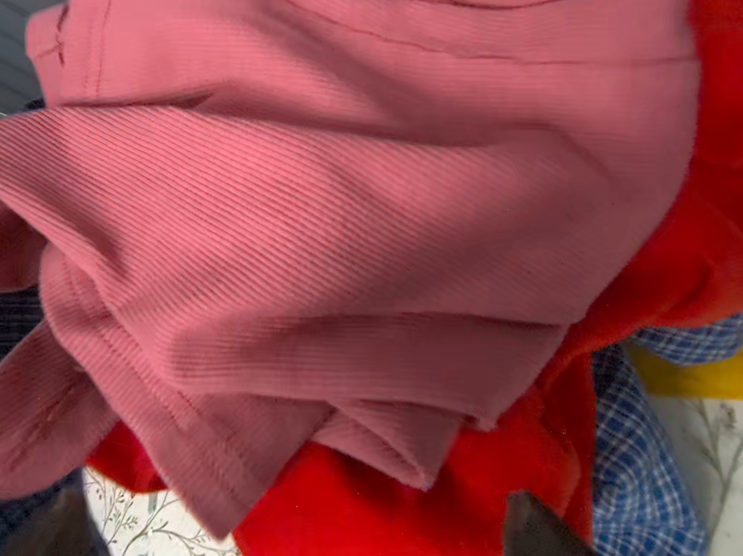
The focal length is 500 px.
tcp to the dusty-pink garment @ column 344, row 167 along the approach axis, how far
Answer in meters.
0.055

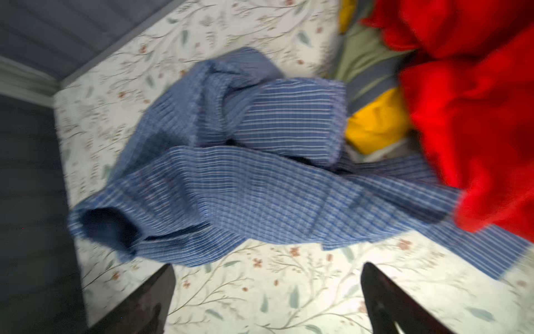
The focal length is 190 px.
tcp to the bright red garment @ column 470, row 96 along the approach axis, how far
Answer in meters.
0.110

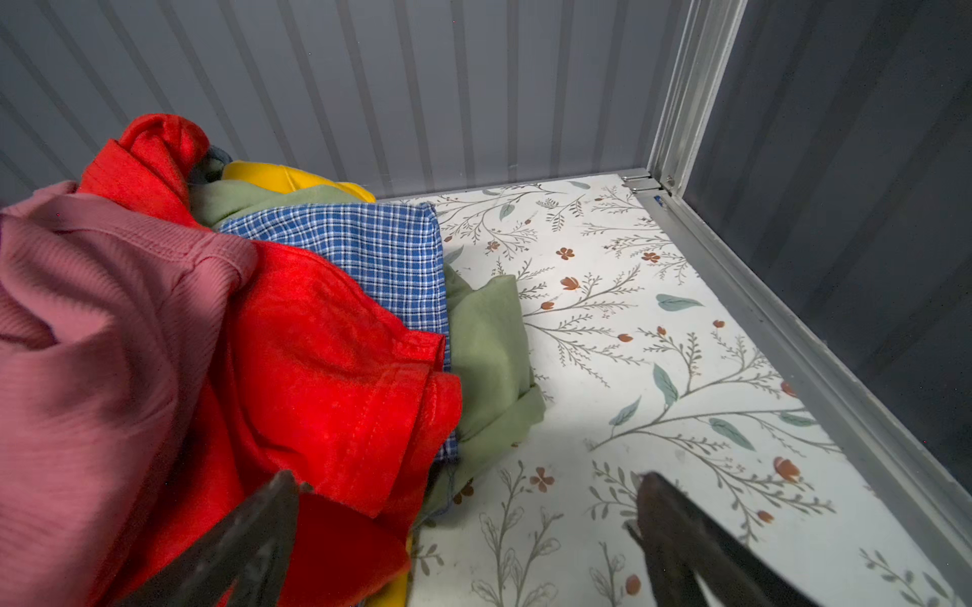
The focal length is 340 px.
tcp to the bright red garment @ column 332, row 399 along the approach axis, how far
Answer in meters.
0.036

